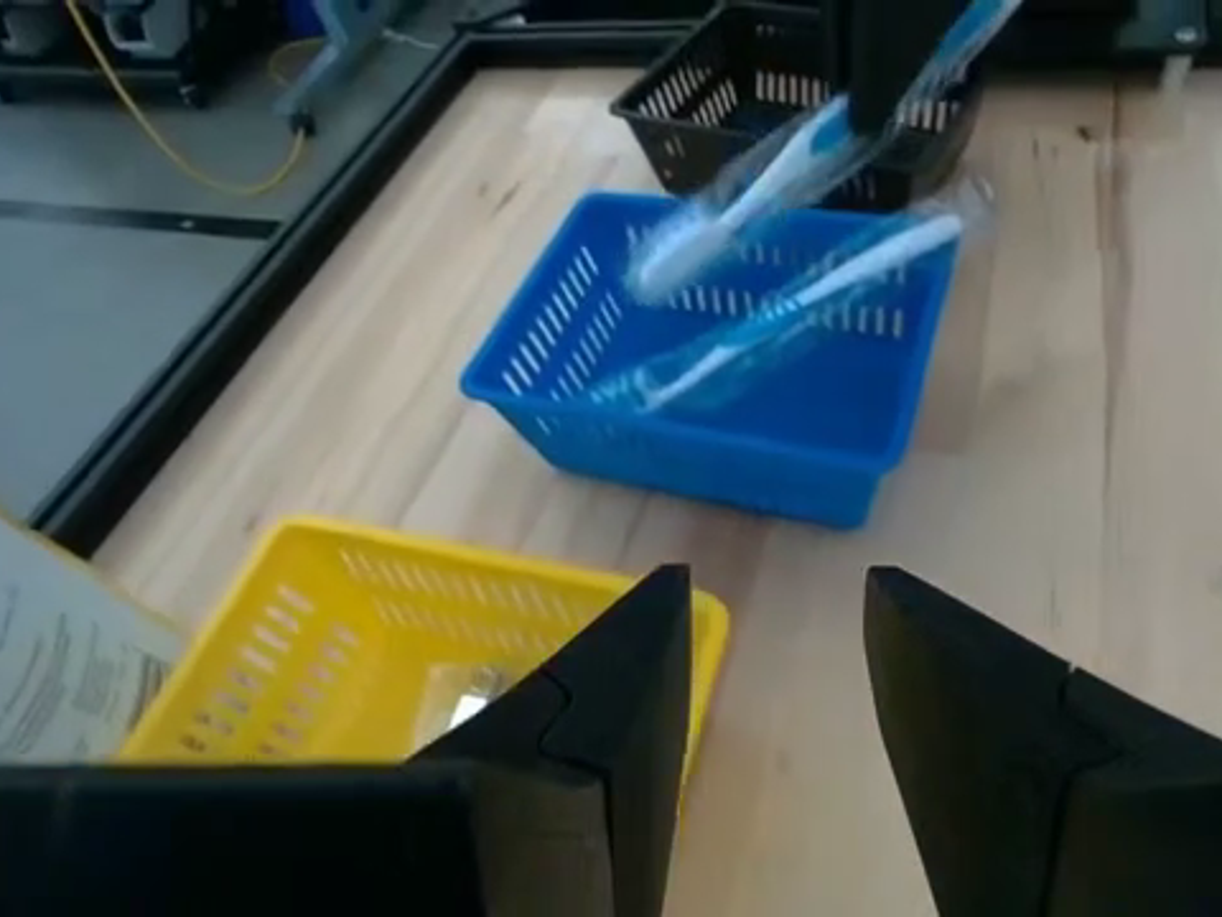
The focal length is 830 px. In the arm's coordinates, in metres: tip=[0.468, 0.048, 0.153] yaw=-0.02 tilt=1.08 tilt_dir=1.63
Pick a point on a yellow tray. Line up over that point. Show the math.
Yellow tray: pixel (357, 607)
Where the gripper would land: (827, 908)
Gap right in the picture ≈ -0.150 m
Gap up in the picture ≈ 0.090 m
Picture right, in the arm's axes = (cos(yaw), sin(yaw)) = (cos(-0.02), sin(-0.02)) = (1.000, -0.020)
Picture up, in the arm's axes = (-sin(yaw), cos(yaw)) = (0.020, 1.000)
Move = gap right × picture right + gap up × picture up = -0.150 × (1.000, -0.020) + 0.090 × (0.020, 1.000) = (-0.148, 0.093) m
Goal = tip + move = (0.468, 0.048) + (-0.148, 0.093) = (0.320, 0.141) m
Length of the move = √((-0.148)² + 0.093²) = 0.175 m
Lined up before moving (within 0.02 m)? 0.175 ≥ 0.02, so no
